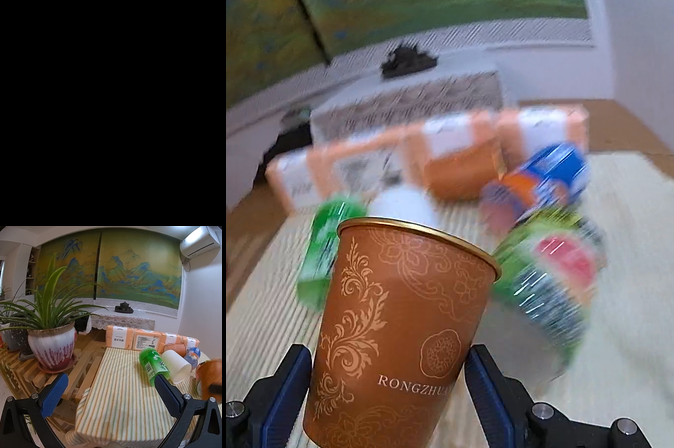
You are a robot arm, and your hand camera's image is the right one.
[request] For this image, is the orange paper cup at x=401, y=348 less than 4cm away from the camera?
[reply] no
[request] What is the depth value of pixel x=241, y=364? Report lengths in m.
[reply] 0.227m
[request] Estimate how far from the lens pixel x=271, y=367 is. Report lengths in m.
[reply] 0.223m
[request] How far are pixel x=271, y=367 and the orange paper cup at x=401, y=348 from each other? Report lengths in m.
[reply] 0.218m
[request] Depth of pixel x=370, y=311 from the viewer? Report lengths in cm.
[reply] 9.2cm
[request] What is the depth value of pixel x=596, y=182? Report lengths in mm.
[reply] 358mm
